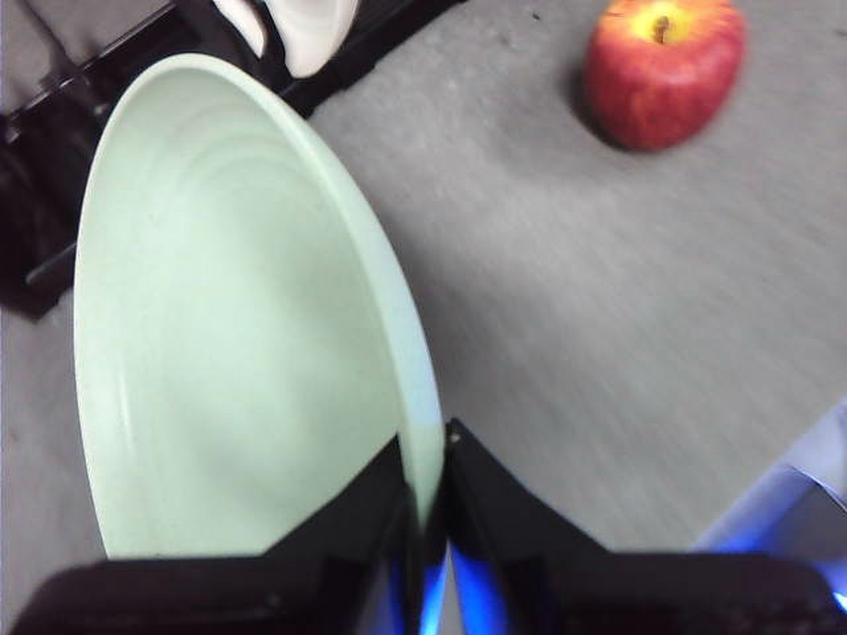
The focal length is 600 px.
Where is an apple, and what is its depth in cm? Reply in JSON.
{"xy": [663, 60], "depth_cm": 27.5}
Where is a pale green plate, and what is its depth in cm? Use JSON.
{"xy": [254, 356], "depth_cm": 19.0}
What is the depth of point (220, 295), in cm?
19.9
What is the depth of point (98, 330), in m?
0.22
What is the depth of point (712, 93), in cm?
27.7
